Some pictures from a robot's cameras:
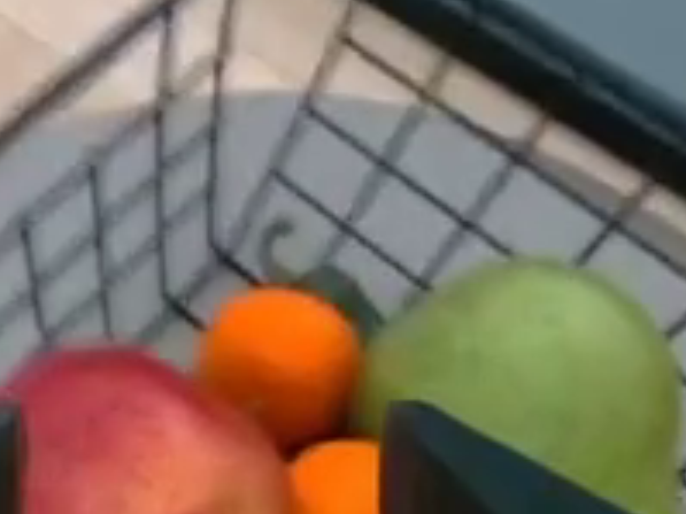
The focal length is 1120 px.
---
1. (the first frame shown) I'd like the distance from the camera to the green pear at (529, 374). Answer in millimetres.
266
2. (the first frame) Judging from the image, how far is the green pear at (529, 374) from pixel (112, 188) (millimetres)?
178
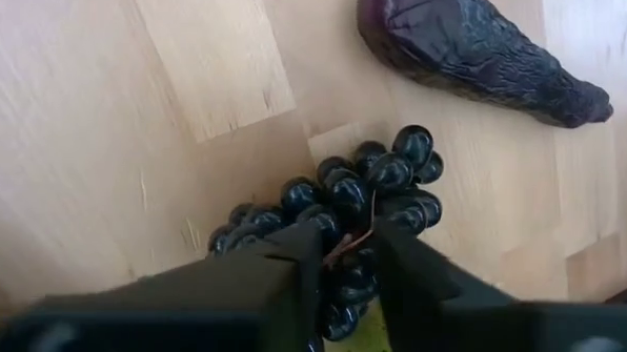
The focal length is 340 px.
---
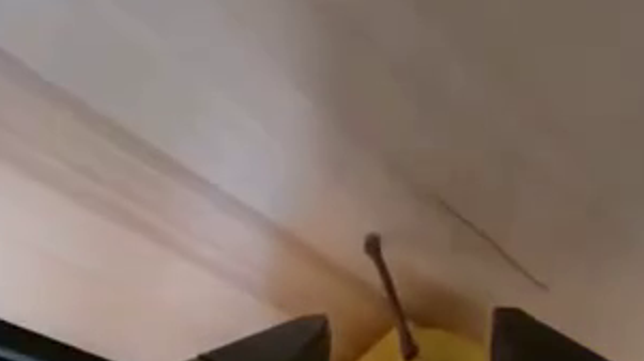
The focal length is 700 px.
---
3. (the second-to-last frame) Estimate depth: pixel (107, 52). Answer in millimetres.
127
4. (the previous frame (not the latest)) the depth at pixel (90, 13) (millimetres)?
123
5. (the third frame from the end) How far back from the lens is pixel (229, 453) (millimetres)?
203
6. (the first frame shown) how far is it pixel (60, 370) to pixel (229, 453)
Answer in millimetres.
36
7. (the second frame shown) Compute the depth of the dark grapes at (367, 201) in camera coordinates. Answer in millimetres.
130
